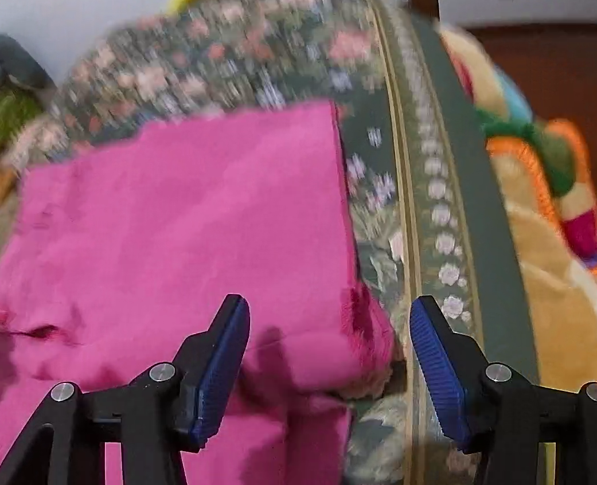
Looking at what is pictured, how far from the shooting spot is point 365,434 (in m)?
0.143

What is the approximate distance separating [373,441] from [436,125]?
202 mm

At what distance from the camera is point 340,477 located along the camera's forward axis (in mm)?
133

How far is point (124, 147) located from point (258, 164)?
13.5 centimetres

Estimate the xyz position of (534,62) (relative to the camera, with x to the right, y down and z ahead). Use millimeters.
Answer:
(954, -724, 1068)

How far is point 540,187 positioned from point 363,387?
17.3cm

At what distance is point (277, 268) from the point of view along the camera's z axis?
0.634 ft

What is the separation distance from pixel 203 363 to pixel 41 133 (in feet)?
2.378

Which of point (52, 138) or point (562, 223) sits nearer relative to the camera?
point (562, 223)

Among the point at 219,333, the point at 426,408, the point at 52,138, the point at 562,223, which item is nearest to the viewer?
the point at 219,333

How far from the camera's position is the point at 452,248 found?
7.10 inches

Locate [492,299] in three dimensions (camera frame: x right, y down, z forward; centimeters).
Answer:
(9.8, 3.1, 15.9)

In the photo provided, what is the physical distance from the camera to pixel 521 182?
0.653ft

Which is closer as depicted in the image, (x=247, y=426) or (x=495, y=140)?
(x=247, y=426)

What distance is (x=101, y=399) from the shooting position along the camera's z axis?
0.071 metres

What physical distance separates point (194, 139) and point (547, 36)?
1.764m

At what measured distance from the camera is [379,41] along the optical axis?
0.958ft

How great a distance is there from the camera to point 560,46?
3.582 feet

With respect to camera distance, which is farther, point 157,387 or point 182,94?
point 182,94

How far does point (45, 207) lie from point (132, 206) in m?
0.115

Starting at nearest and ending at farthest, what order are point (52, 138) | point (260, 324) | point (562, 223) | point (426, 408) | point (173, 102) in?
1. point (426, 408)
2. point (260, 324)
3. point (562, 223)
4. point (173, 102)
5. point (52, 138)

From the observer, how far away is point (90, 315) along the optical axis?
20.0cm

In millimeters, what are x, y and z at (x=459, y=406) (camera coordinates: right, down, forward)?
(36, 38, 69)
